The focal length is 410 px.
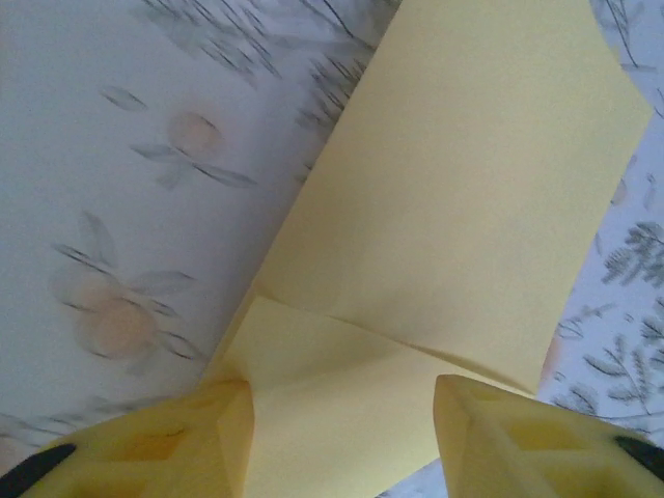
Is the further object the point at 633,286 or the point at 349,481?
the point at 633,286

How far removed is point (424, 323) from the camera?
0.360 ft

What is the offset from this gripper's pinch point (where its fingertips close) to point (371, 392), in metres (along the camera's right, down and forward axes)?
(0.008, 0.003, 0.012)

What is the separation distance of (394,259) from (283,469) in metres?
0.059

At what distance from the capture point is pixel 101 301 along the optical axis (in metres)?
0.080

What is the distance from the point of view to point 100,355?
81 millimetres

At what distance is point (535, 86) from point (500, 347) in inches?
3.01

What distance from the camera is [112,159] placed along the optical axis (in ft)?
0.253

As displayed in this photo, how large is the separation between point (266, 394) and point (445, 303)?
0.053 meters

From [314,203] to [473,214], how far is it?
0.152 ft

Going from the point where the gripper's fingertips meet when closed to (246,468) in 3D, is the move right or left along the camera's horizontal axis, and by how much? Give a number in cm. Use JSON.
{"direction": "left", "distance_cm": 2.2}

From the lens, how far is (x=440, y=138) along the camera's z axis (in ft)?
0.339

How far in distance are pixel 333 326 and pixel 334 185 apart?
3.4cm

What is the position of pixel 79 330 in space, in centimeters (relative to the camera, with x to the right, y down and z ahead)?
(-5.1, 1.6, 7.9)

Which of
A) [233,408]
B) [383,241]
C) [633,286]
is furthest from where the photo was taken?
[633,286]

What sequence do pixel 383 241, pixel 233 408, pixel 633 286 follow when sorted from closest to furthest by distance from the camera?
pixel 233 408, pixel 383 241, pixel 633 286

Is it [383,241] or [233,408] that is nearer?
[233,408]

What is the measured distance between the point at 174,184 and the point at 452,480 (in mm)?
83

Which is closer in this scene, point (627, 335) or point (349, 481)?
point (349, 481)

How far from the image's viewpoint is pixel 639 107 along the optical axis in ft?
0.432

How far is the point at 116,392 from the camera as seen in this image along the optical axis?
84mm

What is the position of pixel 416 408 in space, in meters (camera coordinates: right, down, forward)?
(0.023, 0.044, 0.112)

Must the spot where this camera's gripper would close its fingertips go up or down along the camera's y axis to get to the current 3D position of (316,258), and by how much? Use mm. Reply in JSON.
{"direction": "up", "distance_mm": 32}

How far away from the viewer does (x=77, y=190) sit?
76 mm

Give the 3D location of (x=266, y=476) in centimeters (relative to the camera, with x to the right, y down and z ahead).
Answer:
(-1.7, 5.6, 9.8)

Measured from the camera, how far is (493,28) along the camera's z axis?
0.105 meters

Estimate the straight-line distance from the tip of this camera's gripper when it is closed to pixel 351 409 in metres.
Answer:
0.012
